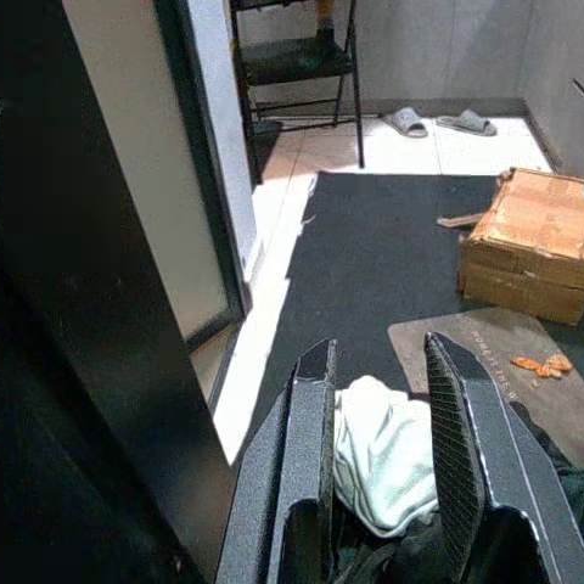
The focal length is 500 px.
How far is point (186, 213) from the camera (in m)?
0.987
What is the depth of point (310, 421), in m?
0.080
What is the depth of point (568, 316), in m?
1.144
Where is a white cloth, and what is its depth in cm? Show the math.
Pixel: (382, 451)
Opposite edges: (376, 379), (389, 538)
Span in the image = √((389 - 376)² + (538 - 379)²) = 160 px
True span ≈ 12.3 cm
Distance = focal length × true span / span in the image = 500 × 12.3 / 160 = 38.4 cm
